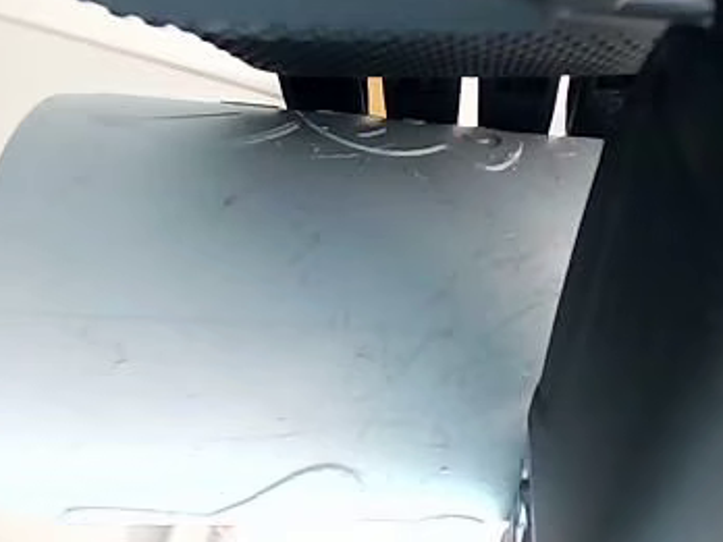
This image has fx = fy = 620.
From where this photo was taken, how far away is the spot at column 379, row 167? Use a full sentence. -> The camera sees the spot at column 379, row 167 at a depth of 8.9 cm.
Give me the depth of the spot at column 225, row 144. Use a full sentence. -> Relative to the camera, the spot at column 225, row 144 sits at a depth of 9.4 cm.
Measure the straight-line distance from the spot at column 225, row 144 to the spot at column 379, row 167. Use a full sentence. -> A straight line from the spot at column 225, row 144 to the spot at column 379, row 167 would be 2.3 cm long.
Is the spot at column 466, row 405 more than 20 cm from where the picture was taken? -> no
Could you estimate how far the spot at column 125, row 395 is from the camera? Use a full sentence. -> In this image, the depth of the spot at column 125, row 395 is roughly 8.9 cm.
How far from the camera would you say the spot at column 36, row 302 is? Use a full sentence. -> The z-distance from the camera to the spot at column 36, row 302 is 9.1 cm.
